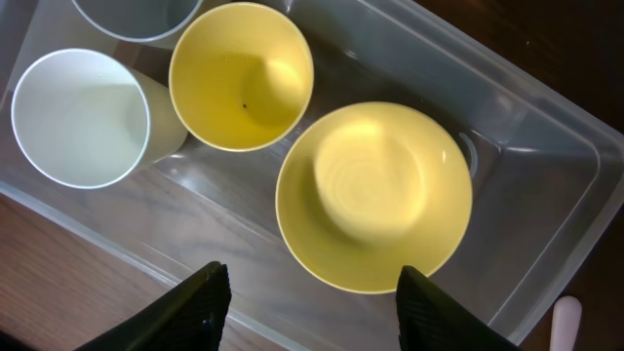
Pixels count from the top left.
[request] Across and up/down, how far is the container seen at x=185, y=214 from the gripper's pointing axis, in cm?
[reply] It's 10.7 cm to the left and 7.3 cm down.
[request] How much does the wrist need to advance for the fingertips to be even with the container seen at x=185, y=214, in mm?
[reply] 159 mm.
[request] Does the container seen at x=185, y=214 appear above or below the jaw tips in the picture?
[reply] In the picture, the container seen at x=185, y=214 is above the jaw tips.
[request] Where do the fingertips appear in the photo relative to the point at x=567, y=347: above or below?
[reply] In the photo, the fingertips are above the point at x=567, y=347.
